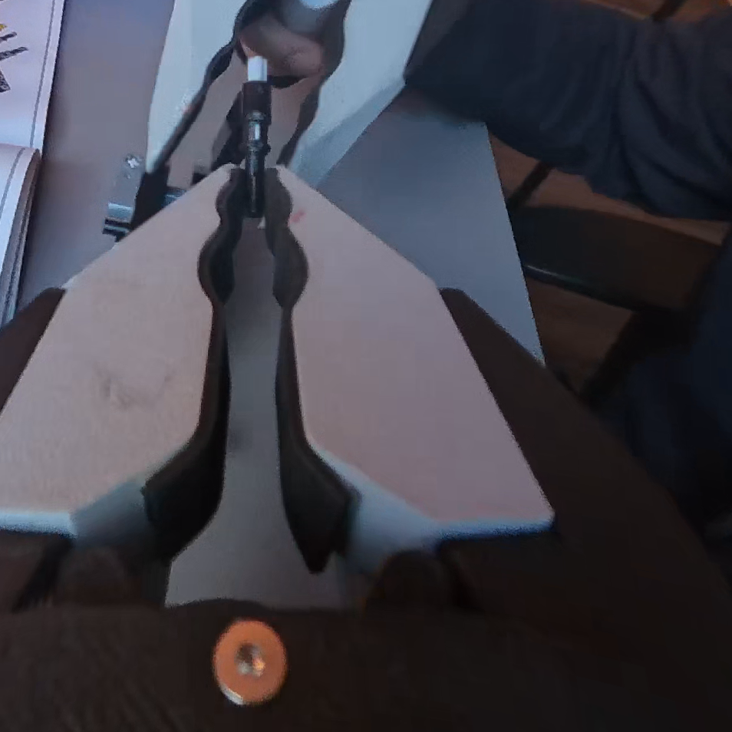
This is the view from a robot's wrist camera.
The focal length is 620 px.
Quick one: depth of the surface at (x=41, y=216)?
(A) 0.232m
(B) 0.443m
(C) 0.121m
(A) 0.232m
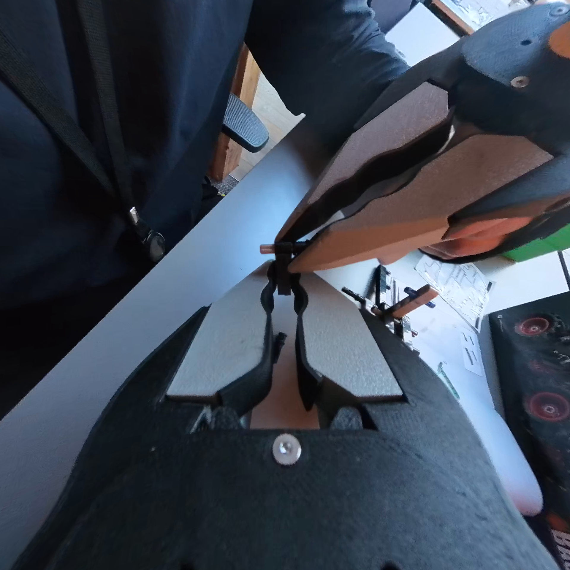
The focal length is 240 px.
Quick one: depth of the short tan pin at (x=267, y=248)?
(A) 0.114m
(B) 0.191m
(A) 0.114m
